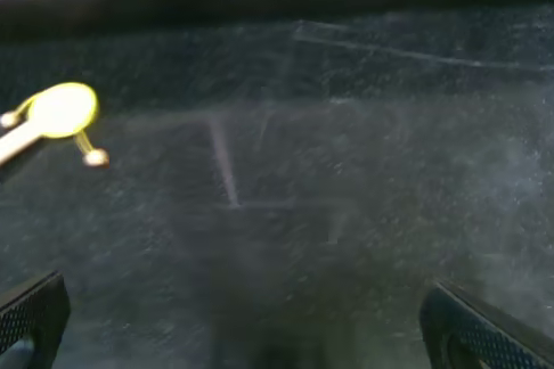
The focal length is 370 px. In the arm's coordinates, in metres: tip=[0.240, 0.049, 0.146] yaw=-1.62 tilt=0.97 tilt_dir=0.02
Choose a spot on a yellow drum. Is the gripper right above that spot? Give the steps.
Yellow drum: at (53, 113)
Where the gripper would land: (267, 323)
Offset right in the picture ≈ -0.166 m
Offset up in the picture ≈ 0.147 m
Picture right, in the arm's axes = (cos(yaw), sin(yaw)) = (cos(-1.62), sin(-1.62)) = (-0.049, -0.999)
Picture up, in the arm's axes = (-sin(yaw), cos(yaw)) = (0.999, -0.049)
Move = offset right × picture right + offset up × picture up = -0.166 × (-0.049, -0.999) + 0.147 × (0.999, -0.049) = (0.155, 0.159) m
Target = tip + move = (0.240, 0.049) + (0.155, 0.159) = (0.395, 0.208) m
Distance to move = √(0.155² + 0.159²) = 0.222 m
Lined up (within 0.02 m)? 0.222 ≥ 0.02, so no
